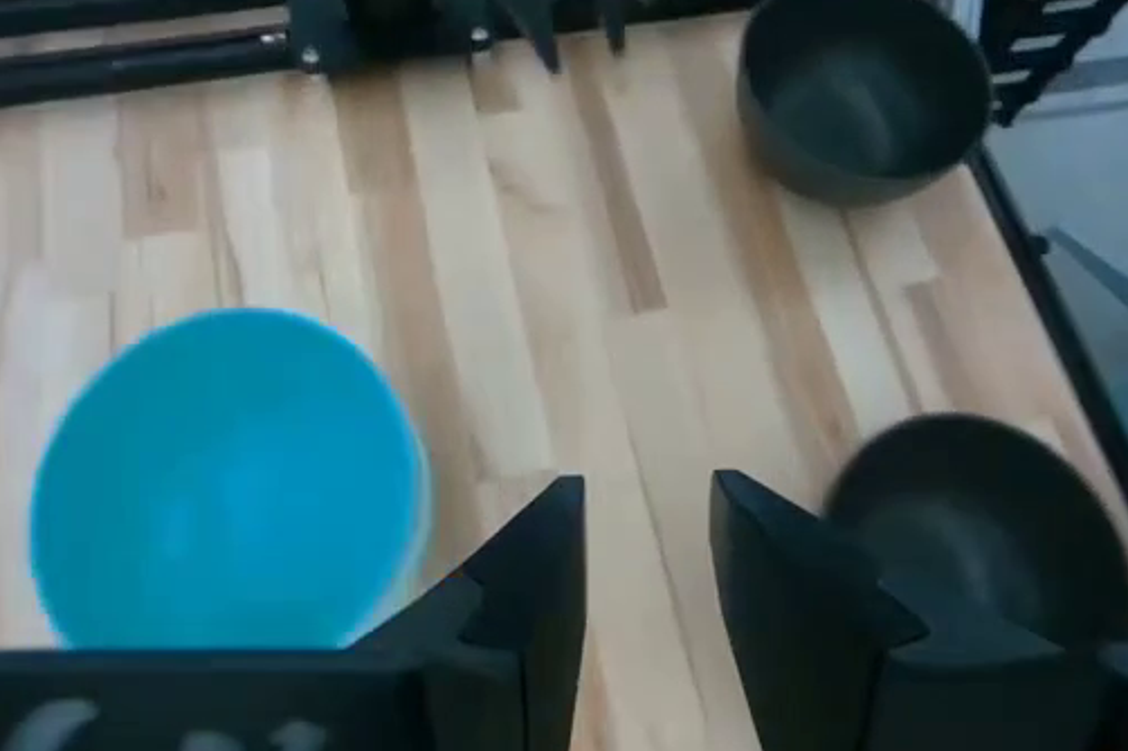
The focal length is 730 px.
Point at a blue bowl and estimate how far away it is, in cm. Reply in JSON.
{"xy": [234, 495], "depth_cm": 34.1}
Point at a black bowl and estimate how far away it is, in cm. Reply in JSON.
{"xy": [967, 507], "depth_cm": 38.7}
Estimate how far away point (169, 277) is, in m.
0.42
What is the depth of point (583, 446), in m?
0.41
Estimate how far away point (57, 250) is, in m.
0.42
